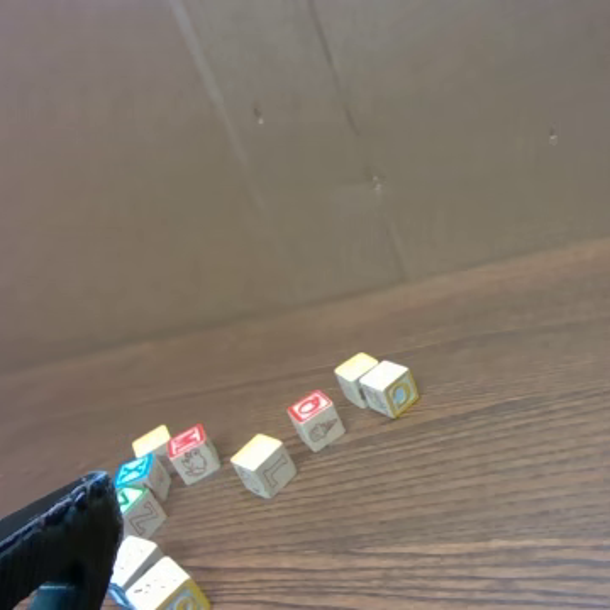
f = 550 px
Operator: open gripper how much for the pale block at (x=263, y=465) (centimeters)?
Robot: 4.0
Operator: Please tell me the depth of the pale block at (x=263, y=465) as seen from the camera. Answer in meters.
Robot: 0.389
